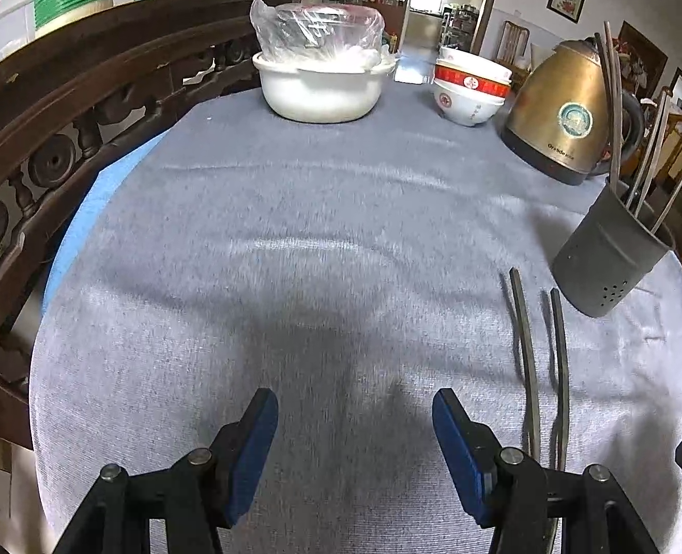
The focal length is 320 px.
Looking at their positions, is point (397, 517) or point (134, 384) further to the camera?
point (134, 384)

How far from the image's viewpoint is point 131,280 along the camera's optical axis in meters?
0.197

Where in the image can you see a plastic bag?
(319, 35)

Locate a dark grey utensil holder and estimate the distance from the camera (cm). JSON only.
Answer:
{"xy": [606, 263], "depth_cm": 18.0}

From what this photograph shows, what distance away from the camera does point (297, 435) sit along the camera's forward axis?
0.146 meters

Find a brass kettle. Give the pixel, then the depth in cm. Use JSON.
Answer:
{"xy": [560, 114], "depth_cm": 30.8}

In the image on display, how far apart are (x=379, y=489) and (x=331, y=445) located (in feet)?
0.111

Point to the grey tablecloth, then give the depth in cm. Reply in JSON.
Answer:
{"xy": [301, 268], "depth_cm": 21.5}

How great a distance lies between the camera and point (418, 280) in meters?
0.217

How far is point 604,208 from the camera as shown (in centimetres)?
17.3

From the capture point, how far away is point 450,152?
353 mm

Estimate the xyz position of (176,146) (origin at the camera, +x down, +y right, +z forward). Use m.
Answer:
(-0.160, -0.195, 0.319)

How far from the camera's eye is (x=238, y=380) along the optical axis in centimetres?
16.2

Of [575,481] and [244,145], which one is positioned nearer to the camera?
[575,481]

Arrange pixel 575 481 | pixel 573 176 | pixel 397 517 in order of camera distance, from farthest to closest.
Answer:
pixel 573 176
pixel 397 517
pixel 575 481

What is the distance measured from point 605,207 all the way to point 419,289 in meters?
0.162

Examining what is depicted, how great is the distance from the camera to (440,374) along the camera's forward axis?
174mm

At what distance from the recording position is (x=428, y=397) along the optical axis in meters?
0.164

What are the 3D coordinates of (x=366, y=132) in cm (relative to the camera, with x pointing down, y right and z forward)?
(-17.9, 3.0, 36.2)

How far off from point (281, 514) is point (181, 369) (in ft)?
0.321

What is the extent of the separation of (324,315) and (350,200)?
0.387 ft
